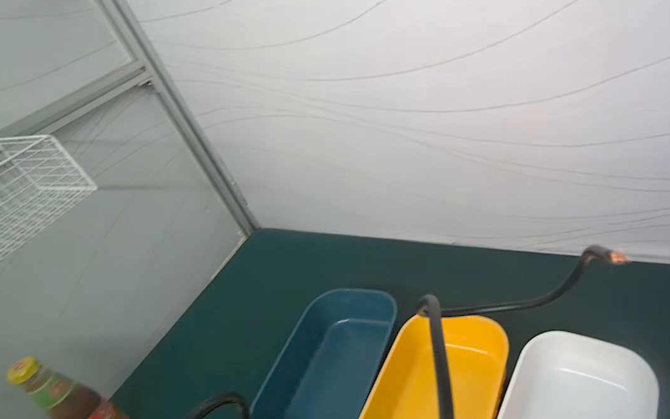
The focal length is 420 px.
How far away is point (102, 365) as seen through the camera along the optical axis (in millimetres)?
861

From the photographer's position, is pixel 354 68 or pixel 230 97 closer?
pixel 354 68

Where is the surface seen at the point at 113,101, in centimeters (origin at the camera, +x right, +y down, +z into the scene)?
(-37.2, -17.7, 86.5)

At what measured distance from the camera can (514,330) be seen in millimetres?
617

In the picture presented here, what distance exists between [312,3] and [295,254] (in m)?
0.491

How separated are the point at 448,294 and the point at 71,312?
0.631m

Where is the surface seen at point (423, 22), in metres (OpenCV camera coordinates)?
(0.127, -0.242, 0.580)

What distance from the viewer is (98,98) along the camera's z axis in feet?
2.715

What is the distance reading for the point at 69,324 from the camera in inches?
32.44

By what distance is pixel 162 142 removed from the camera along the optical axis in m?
0.933

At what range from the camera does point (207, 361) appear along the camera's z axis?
819 millimetres

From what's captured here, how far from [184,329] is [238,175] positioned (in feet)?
1.022

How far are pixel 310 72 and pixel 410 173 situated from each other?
0.761 ft

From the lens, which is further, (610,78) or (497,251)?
(497,251)

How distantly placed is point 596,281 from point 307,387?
492mm

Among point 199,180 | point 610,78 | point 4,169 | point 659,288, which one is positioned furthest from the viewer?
point 199,180

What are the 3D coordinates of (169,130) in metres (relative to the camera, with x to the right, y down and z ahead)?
(-0.309, -0.145, 0.943)

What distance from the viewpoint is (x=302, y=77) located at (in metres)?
0.753

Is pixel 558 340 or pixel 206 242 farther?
pixel 206 242

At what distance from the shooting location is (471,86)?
60.1cm

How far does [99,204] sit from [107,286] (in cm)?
13.6

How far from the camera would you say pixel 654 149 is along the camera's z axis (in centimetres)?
51.4

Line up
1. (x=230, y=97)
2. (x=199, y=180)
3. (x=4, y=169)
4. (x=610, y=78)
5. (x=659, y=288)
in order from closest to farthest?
(x=610, y=78) → (x=659, y=288) → (x=4, y=169) → (x=230, y=97) → (x=199, y=180)
